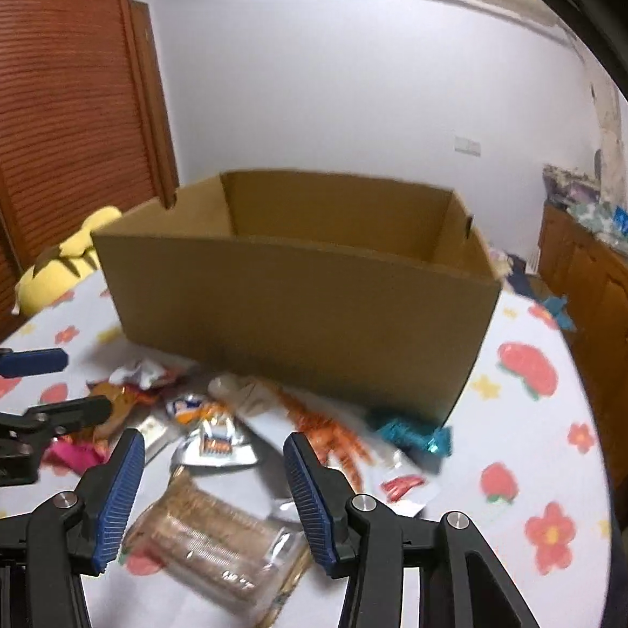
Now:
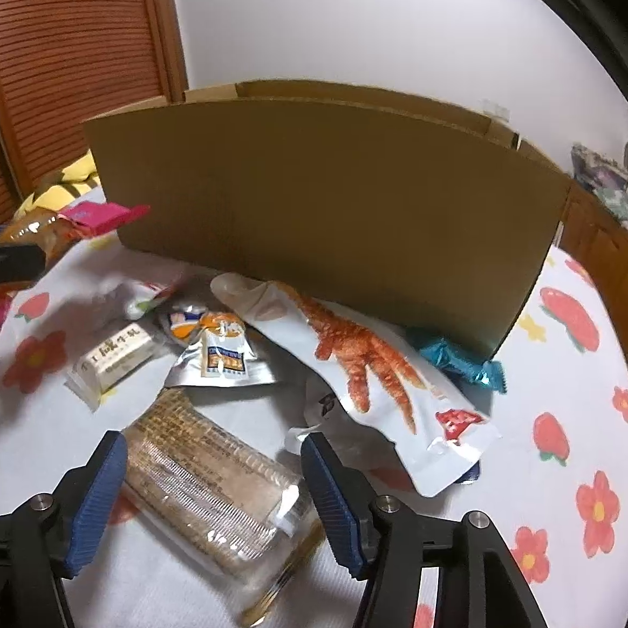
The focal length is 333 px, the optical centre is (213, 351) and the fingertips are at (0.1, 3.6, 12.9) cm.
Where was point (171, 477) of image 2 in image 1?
[191, 539]
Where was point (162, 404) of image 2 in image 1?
[176, 487]
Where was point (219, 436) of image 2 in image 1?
[221, 507]
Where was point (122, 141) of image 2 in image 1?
[126, 257]
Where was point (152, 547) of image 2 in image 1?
[180, 589]
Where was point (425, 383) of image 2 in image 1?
[376, 460]
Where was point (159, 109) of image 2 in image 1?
[158, 239]
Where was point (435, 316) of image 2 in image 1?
[390, 398]
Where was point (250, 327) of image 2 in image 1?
[238, 419]
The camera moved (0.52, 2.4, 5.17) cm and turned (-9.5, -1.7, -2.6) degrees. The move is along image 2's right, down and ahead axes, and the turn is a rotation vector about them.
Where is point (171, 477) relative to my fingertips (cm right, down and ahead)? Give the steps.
In image 1: (191, 539)
Lens distortion: too large to triangulate
Depth by eye ≈ 11.9 cm
Right of the camera ≈ -1.6 cm
Down from the camera ≈ 4.8 cm
From the fingertips = (right, down, depth) − fingertips = (-1.6, 4.8, 11.9) − (0.1, 3.6, 12.9) = (-1.7, 1.2, -1.0) cm
If I closed now, would that point be between the fingertips? yes
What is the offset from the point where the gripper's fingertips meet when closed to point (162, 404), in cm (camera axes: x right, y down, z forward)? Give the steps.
In image 1: (176, 487)
Lens distortion: too large to triangulate
Depth by eye ≈ 14.2 cm
Right of the camera = (x − centre x) × depth ÷ focal length = (162 − 213) × 14.2 ÷ 333 = -2.2 cm
Down from the camera = (y − centre y) × depth ÷ focal length = (404 − 351) × 14.2 ÷ 333 = 2.3 cm
From the fingertips = (right, down, depth) − fingertips = (-2.2, 2.3, 14.2) − (0.1, 3.6, 12.9) = (-2.3, -1.3, 1.3) cm
If I closed now, would that point be between the fingertips? no
